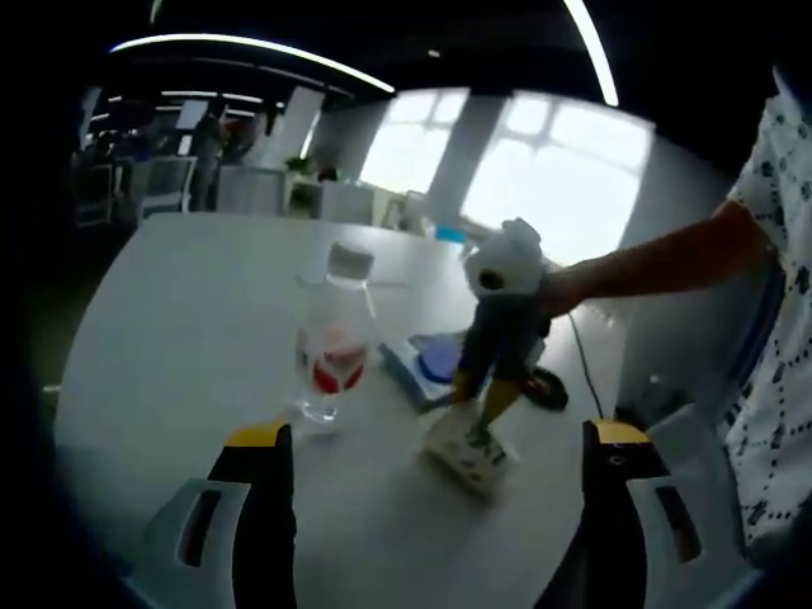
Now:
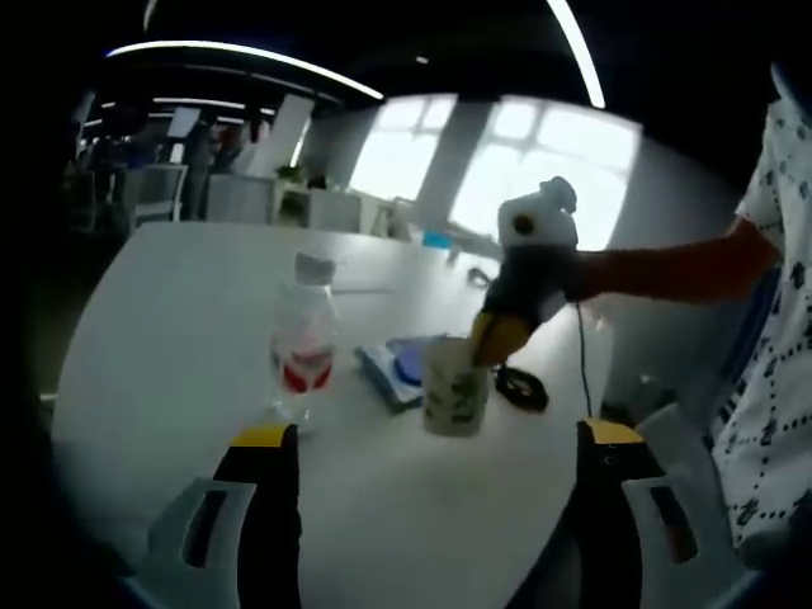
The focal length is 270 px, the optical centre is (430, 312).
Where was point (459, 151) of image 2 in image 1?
[472, 145]
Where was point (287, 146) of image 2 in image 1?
[297, 138]
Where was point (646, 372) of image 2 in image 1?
[655, 372]
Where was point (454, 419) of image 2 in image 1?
moved
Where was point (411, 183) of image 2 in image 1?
[423, 176]
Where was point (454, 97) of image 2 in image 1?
[466, 91]
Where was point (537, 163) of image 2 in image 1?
[550, 158]
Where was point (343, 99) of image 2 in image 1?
[353, 92]
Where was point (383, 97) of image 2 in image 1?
[394, 90]
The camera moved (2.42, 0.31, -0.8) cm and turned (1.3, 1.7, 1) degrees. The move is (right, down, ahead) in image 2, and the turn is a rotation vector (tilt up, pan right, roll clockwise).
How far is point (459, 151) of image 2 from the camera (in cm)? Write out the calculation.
In image 1: (472, 145)
Lens distortion: too large to triangulate
Depth by eye ≈ 283.9 cm
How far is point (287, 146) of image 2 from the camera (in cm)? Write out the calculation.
In image 1: (297, 138)
Lens distortion: too large to triangulate
Depth by eye ≈ 402.7 cm
